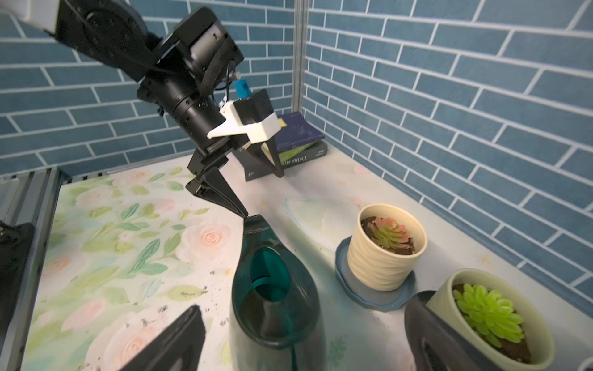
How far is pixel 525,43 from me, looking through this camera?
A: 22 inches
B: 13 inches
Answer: B
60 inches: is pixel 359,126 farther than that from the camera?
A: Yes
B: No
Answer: B
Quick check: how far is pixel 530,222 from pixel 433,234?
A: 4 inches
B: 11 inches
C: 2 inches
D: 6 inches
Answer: D
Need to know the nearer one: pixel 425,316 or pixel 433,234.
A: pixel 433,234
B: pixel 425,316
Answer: B
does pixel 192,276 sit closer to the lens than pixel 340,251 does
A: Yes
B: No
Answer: A
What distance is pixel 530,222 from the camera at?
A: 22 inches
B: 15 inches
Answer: B
